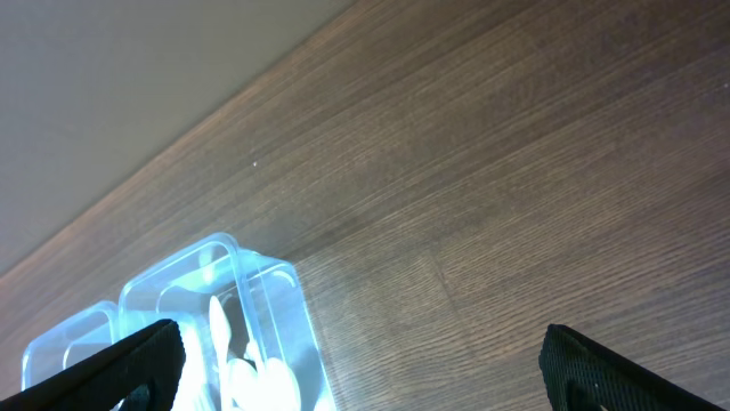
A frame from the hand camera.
lateral move to align with the broad white spoon at pixel (219, 321) (cm)	left: 15
jaw tips to the broad white spoon at pixel (219, 321) forward along the gripper's pointing direction (cm)	22
